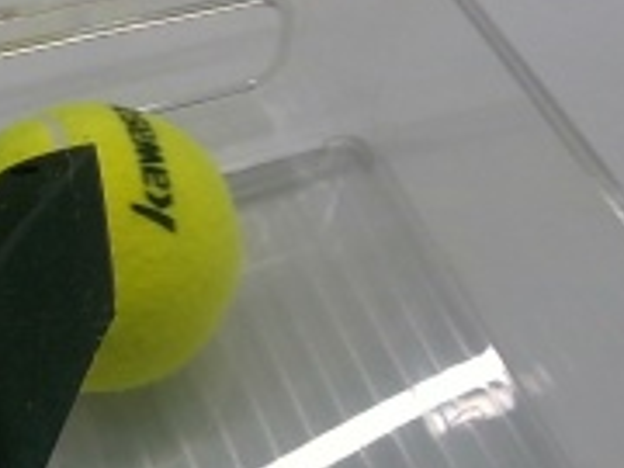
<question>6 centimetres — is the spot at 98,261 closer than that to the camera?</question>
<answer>no</answer>
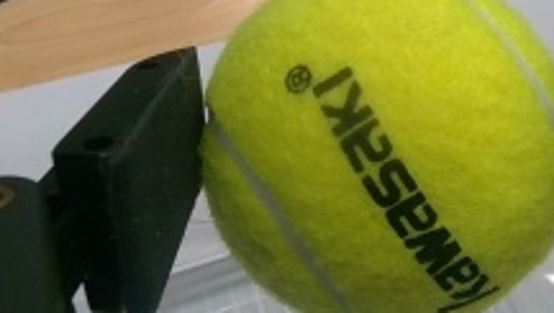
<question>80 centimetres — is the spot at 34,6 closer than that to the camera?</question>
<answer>yes</answer>
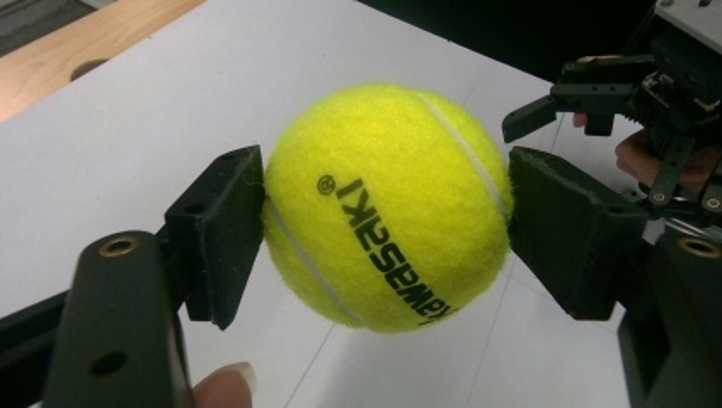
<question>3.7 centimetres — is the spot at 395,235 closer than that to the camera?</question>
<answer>no</answer>
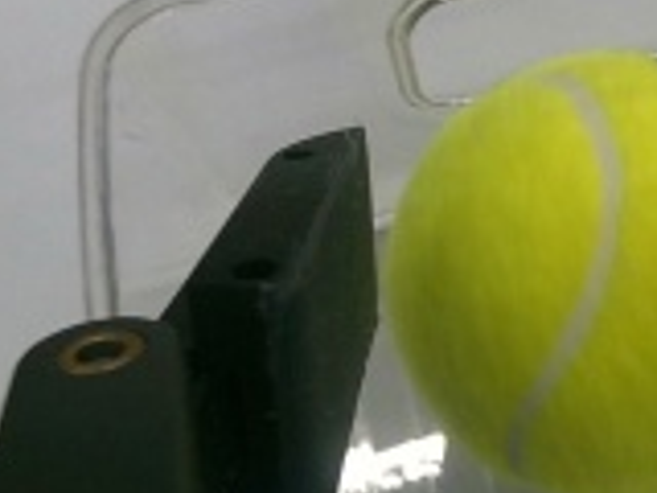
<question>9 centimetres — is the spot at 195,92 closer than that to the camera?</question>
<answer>no</answer>
